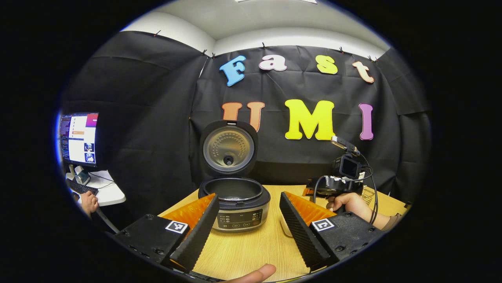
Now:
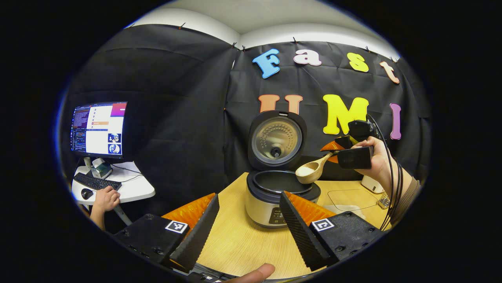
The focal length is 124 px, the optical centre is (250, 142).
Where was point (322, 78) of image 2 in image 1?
[285, 84]
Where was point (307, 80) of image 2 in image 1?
[270, 86]
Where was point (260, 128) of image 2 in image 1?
[210, 137]
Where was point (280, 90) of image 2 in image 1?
[243, 97]
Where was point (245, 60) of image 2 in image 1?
[213, 68]
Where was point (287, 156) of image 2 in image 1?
[240, 164]
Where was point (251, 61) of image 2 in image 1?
[218, 69]
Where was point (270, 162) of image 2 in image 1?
[224, 170]
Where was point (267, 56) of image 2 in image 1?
[234, 63]
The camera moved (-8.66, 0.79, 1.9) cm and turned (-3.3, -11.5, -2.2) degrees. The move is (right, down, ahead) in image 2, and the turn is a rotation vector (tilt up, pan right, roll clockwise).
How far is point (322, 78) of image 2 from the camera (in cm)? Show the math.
Same point in image 1: (285, 84)
Lens distortion: too large to triangulate
Depth ≈ 63.4 cm
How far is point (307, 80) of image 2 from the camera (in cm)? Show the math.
Same point in image 1: (270, 86)
Lens distortion: too large to triangulate
Depth ≈ 70.0 cm
